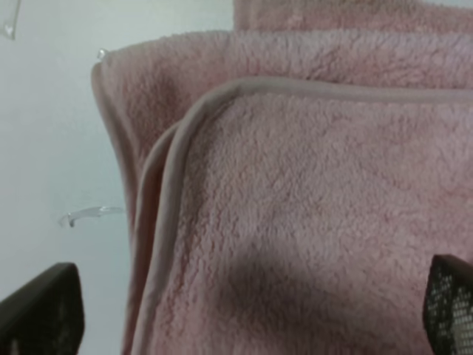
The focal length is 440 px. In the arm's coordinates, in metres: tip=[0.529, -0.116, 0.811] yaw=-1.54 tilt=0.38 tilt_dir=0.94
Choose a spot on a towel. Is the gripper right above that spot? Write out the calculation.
Towel: pixel (295, 207)
Going straight down, the gripper lands at: (287, 242)
Error right in the image: about 0.002 m
Error up in the image: about 0.013 m
Image right, in the arm's axes = (cos(yaw), sin(yaw)) = (cos(-1.54), sin(-1.54)) = (0.031, -1.000)
Image up, in the arm's axes = (-sin(yaw), cos(yaw)) = (1.000, 0.031)
Move = error right * image right + error up * image up = 0.002 * (0.031, -1.000) + 0.013 * (1.000, 0.031) = (0.013, -0.002) m
Goal = tip + move = (0.529, -0.116) + (0.013, -0.002) = (0.542, -0.118) m
Length of the move = sqrt(0.013^2 + (-0.002)^2) = 0.013 m
Lined up (within 0.02 m)? 0.013 < 0.02, so yes
